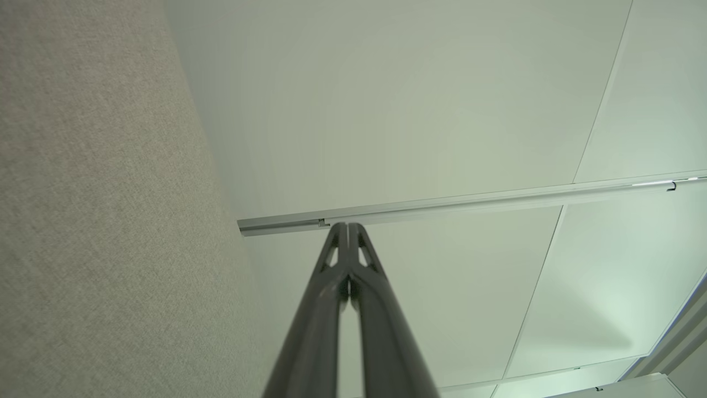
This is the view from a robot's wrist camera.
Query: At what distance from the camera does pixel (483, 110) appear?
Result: 68.8 cm
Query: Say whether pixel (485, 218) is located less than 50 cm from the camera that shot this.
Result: nope
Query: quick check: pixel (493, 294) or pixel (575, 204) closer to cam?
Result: pixel (575, 204)
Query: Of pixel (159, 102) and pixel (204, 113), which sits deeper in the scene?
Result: pixel (204, 113)
